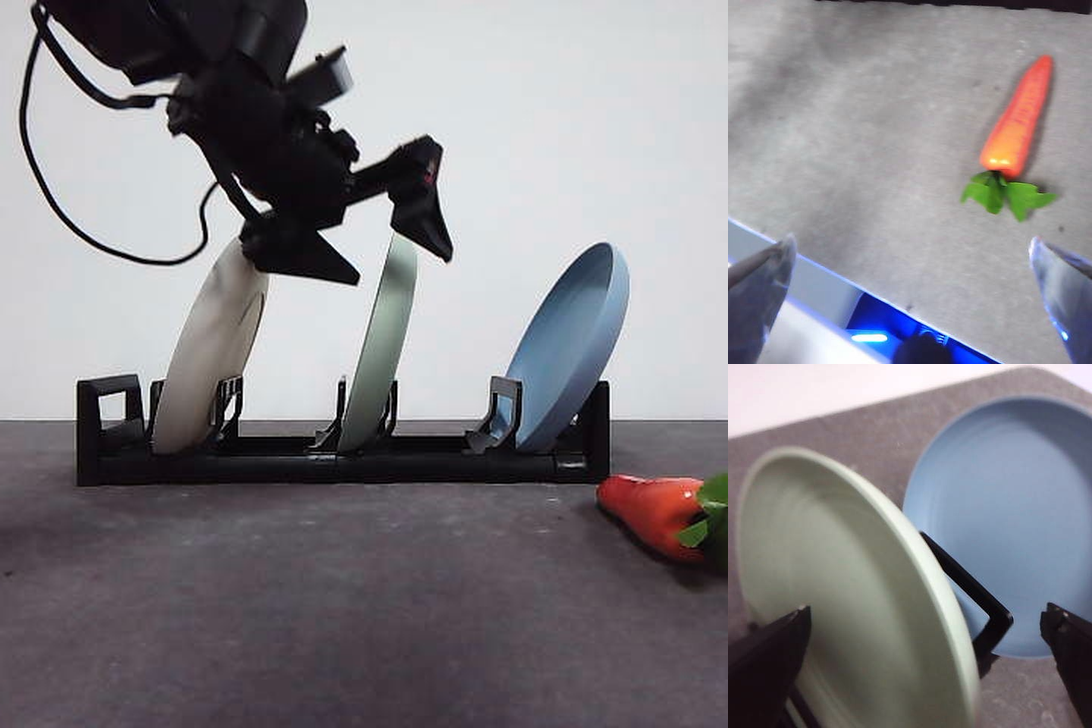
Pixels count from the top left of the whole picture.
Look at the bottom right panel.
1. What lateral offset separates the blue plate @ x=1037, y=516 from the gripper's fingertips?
8.8 centimetres to the right
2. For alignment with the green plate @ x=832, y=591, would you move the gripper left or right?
left
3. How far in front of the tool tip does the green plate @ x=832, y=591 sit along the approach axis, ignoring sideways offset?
7.6 centimetres
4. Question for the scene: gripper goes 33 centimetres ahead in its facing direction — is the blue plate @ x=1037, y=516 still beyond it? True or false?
false
